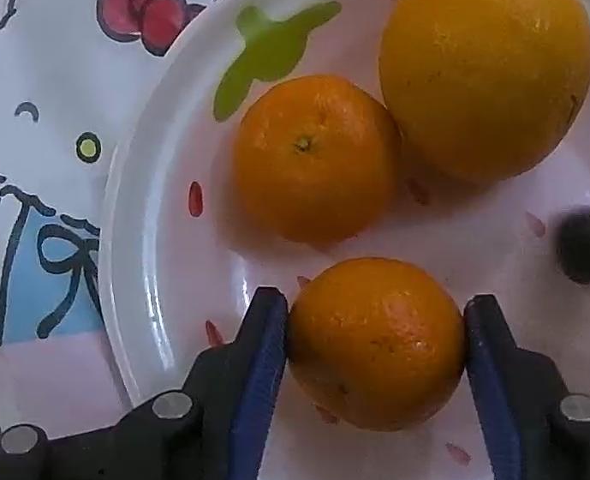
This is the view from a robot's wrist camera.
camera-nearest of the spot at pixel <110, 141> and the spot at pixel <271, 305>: the spot at pixel <271, 305>
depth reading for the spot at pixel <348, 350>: 4 inches
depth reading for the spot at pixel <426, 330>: 4 inches
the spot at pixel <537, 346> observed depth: 6 inches
